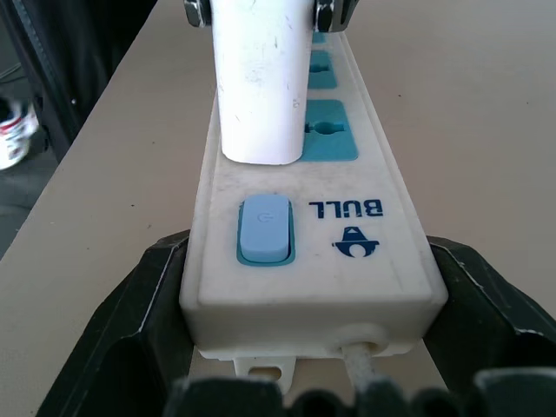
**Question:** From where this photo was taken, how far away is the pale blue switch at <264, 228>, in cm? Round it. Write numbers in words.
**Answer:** Eight centimetres.

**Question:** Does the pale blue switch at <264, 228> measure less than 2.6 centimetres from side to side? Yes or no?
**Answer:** Yes.

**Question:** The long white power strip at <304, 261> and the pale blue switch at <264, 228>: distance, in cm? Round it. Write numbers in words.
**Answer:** One centimetre.

